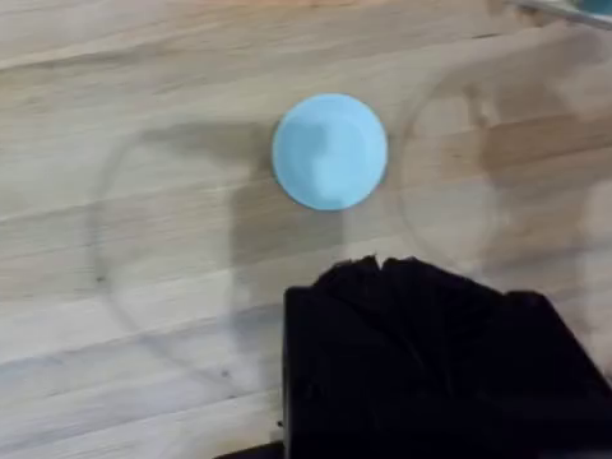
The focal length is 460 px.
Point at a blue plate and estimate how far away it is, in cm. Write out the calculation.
Position in the image: (330, 144)
Endpoints: (329, 94), (329, 209)
Size in pixels = 209 - 94 = 115 px
Actual size ≈ 11.3 cm
Distance from the camera = focal length * actual size / size in pixels = 460 * 11.3 / 115 = 45.2 cm
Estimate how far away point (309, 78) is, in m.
0.459
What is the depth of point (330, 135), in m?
0.463
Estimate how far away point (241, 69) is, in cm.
45.2
